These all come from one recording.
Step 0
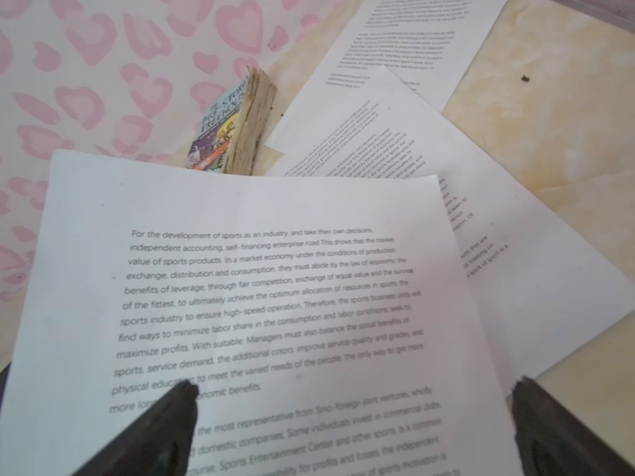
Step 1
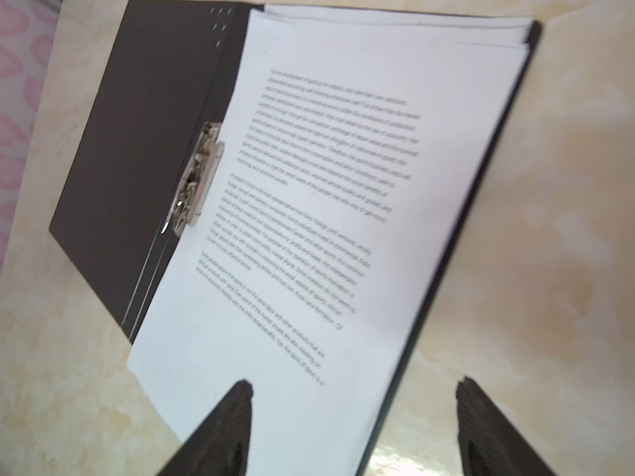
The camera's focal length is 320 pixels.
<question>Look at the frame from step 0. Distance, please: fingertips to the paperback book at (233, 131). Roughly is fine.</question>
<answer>37 cm</answer>
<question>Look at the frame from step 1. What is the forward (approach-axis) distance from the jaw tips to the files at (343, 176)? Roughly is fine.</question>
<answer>13 cm</answer>
